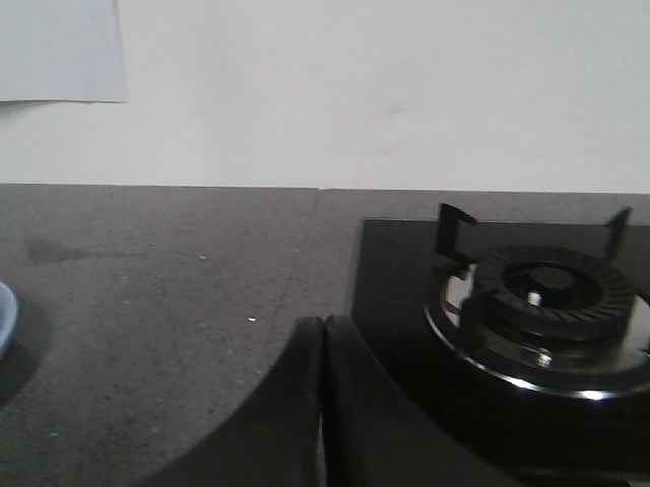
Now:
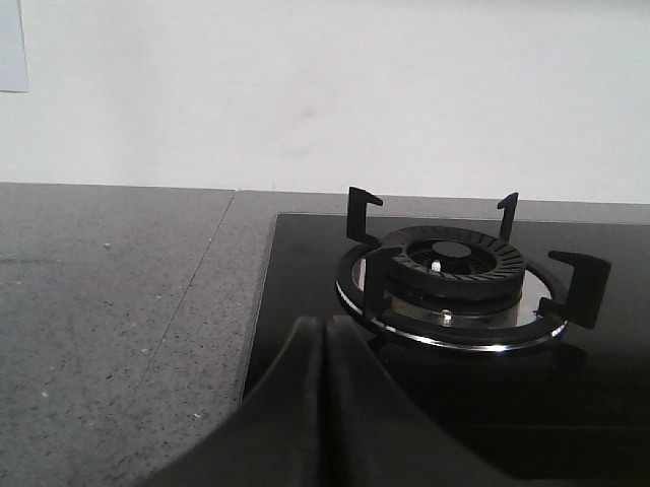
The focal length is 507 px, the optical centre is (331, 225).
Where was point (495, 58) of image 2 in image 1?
[605, 41]
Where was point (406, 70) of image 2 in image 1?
[501, 60]
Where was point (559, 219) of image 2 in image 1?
out of view
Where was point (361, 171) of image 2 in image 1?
[449, 168]
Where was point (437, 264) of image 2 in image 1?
[535, 295]
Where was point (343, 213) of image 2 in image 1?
[431, 220]
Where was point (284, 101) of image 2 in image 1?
[369, 99]
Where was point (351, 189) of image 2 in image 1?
[443, 205]
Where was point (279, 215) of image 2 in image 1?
[366, 222]
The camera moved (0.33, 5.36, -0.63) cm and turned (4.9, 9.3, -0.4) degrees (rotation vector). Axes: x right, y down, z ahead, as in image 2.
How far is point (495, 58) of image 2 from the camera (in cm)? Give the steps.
In image 1: (605, 41)
Lens distortion: too large to triangulate
Estimated depth ≈ 60.4 cm
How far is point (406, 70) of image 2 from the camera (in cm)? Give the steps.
In image 1: (501, 60)
Lens distortion: small
Without the rotation = (501, 60) rotated by (-4.9, -9.3, 0.4) degrees = (412, 113)
Disparity in y = 113 - 70 = 43 px
Pixels from centre = 113 - 225 = -112 px
Depth = (focal length × move down - pixels from centre × move ahead) / disparity = (507 × 5.36 - (-112) × (-0.63)) / 43 = (2717.52 - 70.56) / 43 = 2646.96 / 43 = 61.6 cm
